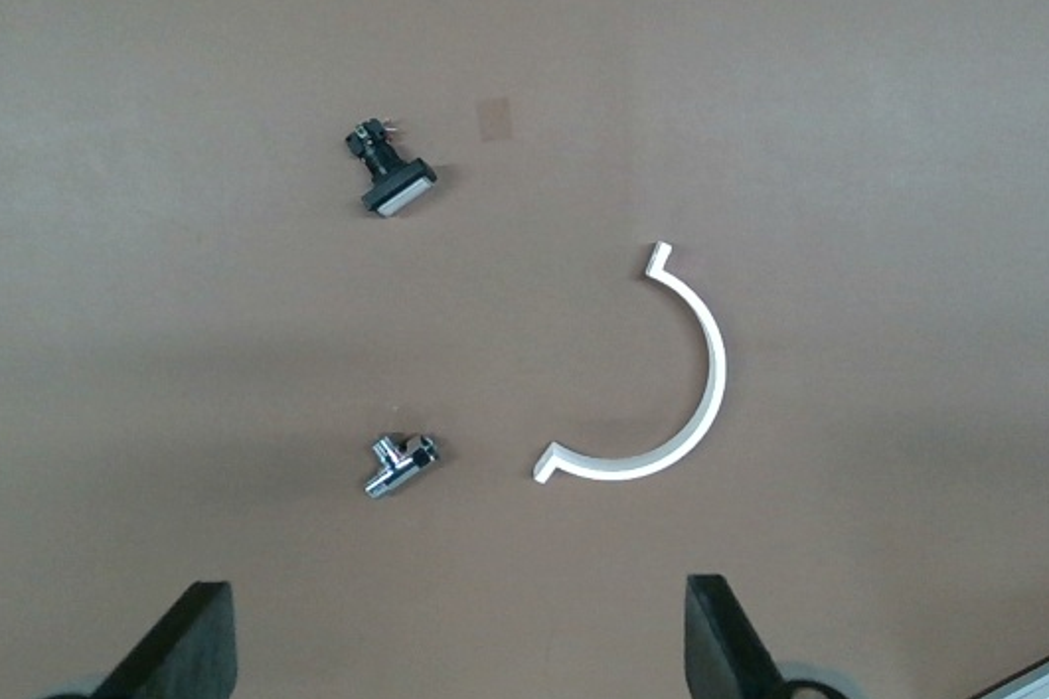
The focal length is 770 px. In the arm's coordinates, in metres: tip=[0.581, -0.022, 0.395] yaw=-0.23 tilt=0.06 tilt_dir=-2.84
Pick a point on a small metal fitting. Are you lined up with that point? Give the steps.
Small metal fitting: pixel (402, 465)
Spot straight below the gripper: (524, 328)
Gap right in the image ≈ -0.090 m
Gap up in the image ≈ -0.096 m
Image right, in the arm's axes = (cos(yaw), sin(yaw)) = (cos(-0.23), sin(-0.23)) = (0.974, -0.228)
Image up, in the arm's axes = (-sin(yaw), cos(yaw)) = (0.228, 0.974)
Move = gap right * image right + gap up * image up = -0.090 * (0.974, -0.228) + (-0.096) * (0.228, 0.974) = (-0.110, -0.073) m
Goal = tip + move = (0.581, -0.022) + (-0.110, -0.073) = (0.471, -0.095) m
Length of the move = sqrt((-0.110)^2 + (-0.073)^2) = 0.132 m
Lined up (within 0.02 m)? 0.132 >= 0.02, so no
